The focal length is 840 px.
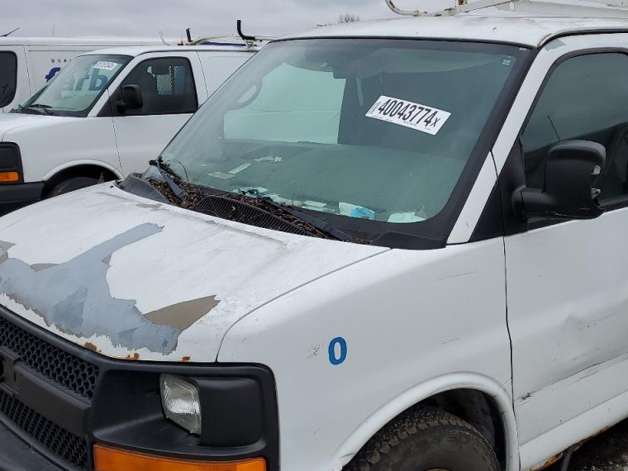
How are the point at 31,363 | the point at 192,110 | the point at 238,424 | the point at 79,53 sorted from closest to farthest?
the point at 238,424
the point at 31,363
the point at 192,110
the point at 79,53

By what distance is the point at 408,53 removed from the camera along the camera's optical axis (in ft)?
11.0

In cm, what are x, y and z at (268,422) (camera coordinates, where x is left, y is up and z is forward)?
(13, -52, 234)

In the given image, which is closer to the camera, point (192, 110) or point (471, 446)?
point (471, 446)

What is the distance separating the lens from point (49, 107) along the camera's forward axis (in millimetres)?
9299

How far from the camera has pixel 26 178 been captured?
8.47 m

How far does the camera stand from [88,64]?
9439 millimetres

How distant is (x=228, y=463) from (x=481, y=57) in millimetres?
1765

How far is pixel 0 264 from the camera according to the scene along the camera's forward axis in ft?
10.3

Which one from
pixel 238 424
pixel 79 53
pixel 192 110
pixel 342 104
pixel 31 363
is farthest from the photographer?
pixel 79 53

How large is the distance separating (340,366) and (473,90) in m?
1.21

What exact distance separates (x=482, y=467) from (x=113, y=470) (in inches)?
49.9

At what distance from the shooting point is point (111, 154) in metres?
8.86

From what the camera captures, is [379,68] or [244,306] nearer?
[244,306]

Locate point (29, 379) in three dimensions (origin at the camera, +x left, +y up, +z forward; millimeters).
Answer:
(886, -454, 2703)

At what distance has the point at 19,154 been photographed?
331 inches

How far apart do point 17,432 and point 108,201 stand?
3.30 feet

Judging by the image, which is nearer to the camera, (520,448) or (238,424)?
(238,424)

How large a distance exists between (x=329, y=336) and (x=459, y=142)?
3.06ft

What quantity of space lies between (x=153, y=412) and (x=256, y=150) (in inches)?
53.5

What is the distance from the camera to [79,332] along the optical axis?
254 centimetres

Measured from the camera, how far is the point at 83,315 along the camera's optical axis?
8.45 feet

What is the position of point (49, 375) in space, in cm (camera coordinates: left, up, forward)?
(82, -44, 268)
